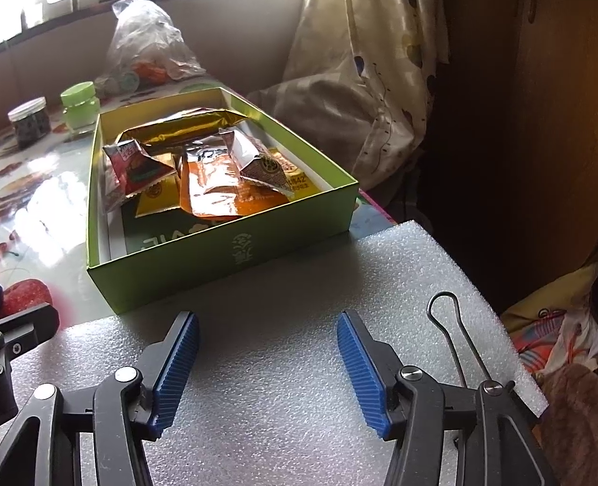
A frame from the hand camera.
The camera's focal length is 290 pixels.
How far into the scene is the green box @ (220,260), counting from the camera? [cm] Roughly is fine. 14
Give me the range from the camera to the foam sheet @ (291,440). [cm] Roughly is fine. 9
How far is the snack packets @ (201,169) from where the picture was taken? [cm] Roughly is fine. 18
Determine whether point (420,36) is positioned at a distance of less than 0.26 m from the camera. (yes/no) no
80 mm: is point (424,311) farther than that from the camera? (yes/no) yes
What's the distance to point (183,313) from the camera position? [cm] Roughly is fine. 11
